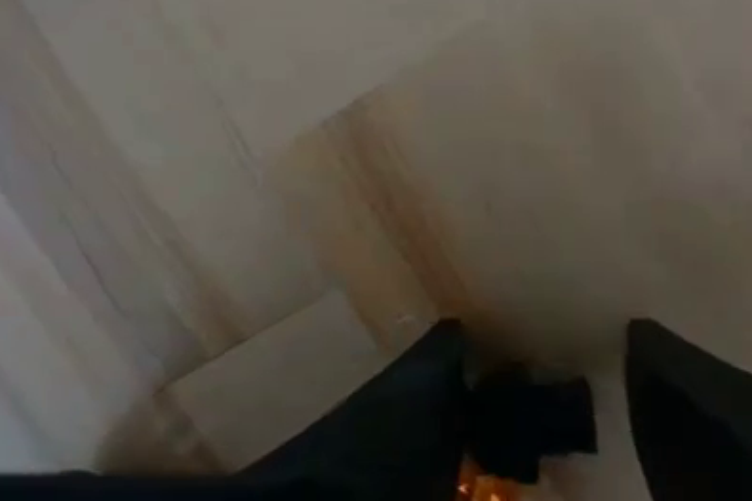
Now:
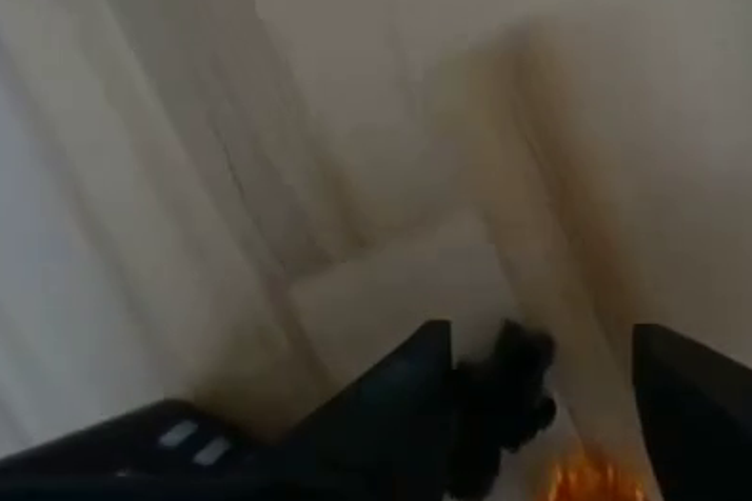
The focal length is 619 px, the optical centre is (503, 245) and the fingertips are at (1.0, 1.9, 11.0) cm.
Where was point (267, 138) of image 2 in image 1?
[127, 240]
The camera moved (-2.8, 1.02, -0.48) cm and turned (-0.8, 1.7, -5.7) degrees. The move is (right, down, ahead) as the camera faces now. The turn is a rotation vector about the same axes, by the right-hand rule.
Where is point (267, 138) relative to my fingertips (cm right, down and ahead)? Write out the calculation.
In image 1: (127, 240)
Lens distortion: small
Without the rotation = (127, 240) rotated by (0.8, -1.7, 5.7) degrees = (104, 192)
Parallax in x = 104 - 267 = -163 px
Pixels from centre = 104 - 503 = -399 px
Depth = (focal length × move right - pixels from centre × move ahead) / parallax = (619 × (-2.8) - (-399) × (-0.48)) / (-163) = (-1733.2 - 191.52) / (-163) = -1924.72 / (-163) = 11.8 cm
Right of the camera = (x - centre x) × depth / focal length = (267 - 503) × 11.8 / 619 = -4.5 cm
Down from the camera = (y - centre y) × depth / focal length = (138 - 245) × 11.8 / 619 = -2.0 cm
From the fingertips = (right, down, depth) - fingertips = (-4.5, -2.0, 11.8) - (1.0, 1.9, 11.0) = (-5.5, -3.9, 0.8) cm
If I closed now, would that point be between the fingertips? no
